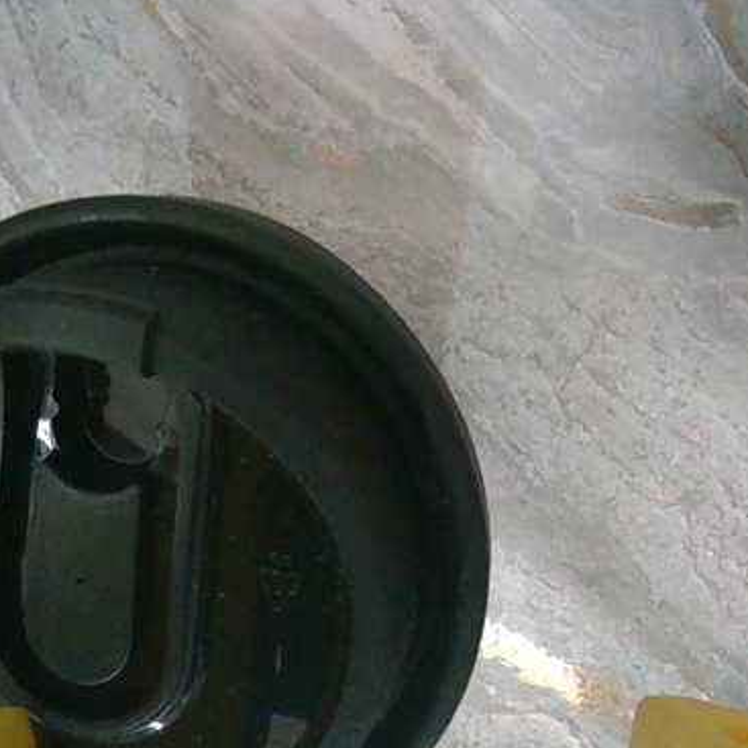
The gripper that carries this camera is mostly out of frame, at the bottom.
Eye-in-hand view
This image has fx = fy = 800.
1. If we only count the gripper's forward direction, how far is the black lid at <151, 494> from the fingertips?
1.8cm.
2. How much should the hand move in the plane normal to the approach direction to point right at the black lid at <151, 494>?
2.3cm to the left, then 2.3cm up.
